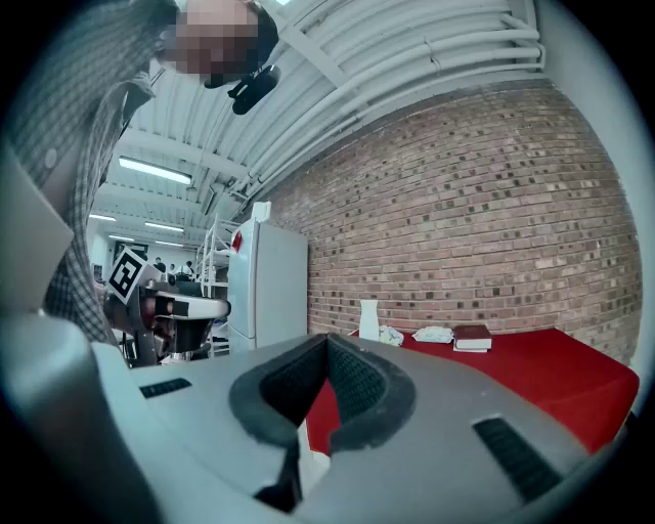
If you stretched a string from the point at (359, 251) straight to the point at (307, 204), how long would it be?
Answer: Taking depth into account, the point at (359, 251) and the point at (307, 204) are 82.8 centimeters apart.
Can you see a white fridge? True or false?
Answer: True.
